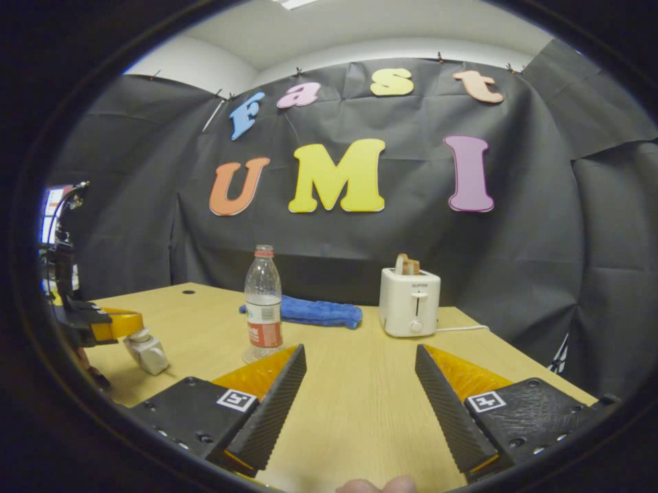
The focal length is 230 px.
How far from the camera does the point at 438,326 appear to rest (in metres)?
0.49

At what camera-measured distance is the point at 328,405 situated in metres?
0.23

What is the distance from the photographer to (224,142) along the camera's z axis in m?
1.08

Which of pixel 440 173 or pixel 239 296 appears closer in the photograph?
pixel 440 173

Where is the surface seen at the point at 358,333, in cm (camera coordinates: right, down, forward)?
(6.7, 24.6, 50.7)

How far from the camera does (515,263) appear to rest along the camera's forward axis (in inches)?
20.04

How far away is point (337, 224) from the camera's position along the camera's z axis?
75.7cm

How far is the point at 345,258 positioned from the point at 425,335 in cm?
39.0

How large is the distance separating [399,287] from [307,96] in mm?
1169

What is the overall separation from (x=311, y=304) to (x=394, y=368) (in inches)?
15.76

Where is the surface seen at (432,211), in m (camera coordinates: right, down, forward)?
(0.322, -0.127, 0.631)

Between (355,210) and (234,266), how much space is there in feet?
1.95

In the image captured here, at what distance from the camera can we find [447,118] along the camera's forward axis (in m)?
0.63

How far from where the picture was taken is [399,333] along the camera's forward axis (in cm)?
45.3

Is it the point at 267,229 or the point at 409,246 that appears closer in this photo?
the point at 409,246

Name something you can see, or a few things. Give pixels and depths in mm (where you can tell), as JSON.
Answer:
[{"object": "white toaster", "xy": [410, 301], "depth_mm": 440}, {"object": "small silver teapot", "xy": [150, 356]}, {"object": "bottle", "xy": [263, 301], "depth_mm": 334}]

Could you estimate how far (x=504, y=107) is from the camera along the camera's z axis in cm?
50.3

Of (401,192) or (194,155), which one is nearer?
(401,192)
